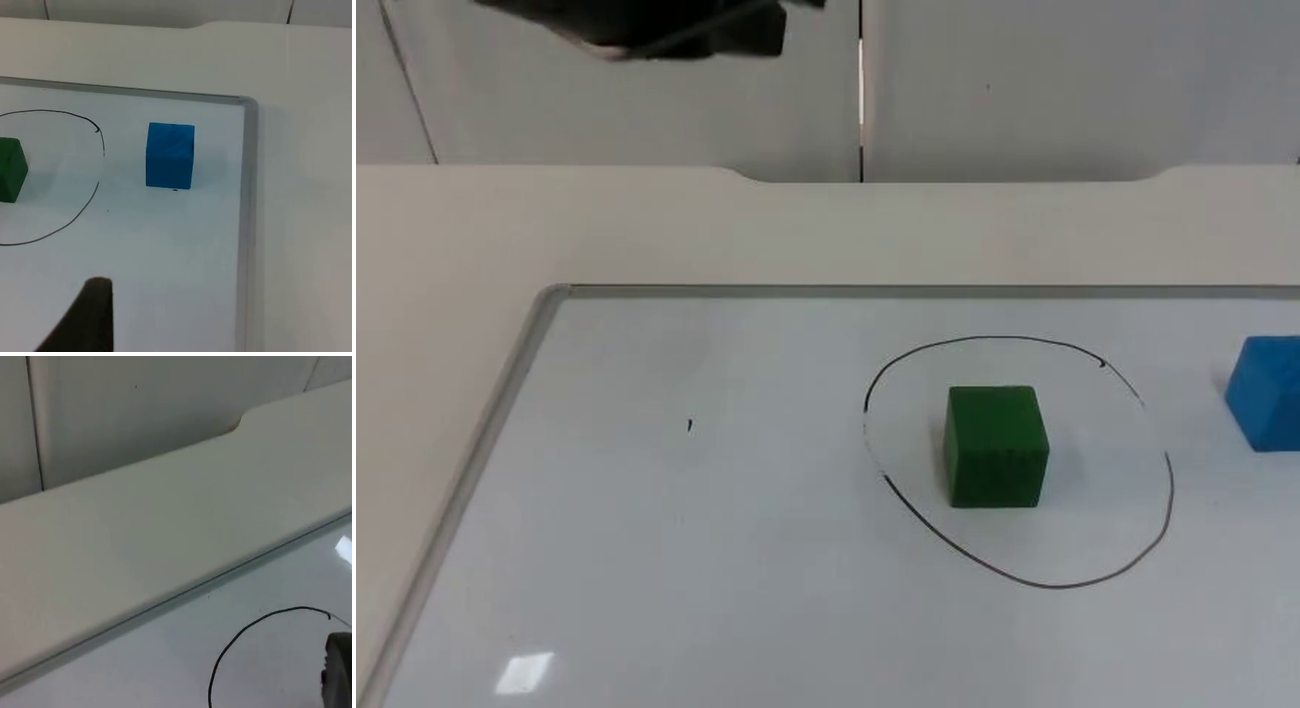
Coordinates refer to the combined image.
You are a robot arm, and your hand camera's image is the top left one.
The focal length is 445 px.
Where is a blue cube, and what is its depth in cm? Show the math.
Location: (169, 155)
Opposite edges: (168, 188), (171, 124)
Span in pixels = sqrt((171 - 168)^2 + (188 - 124)^2) = 64 px
Actual span: about 6.9 cm
Distance from the camera = focal length * actual span / span in pixels = 445 * 6.9 / 64 = 48.0 cm
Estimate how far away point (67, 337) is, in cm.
8.7
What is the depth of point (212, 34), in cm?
68.5
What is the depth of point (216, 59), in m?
0.64
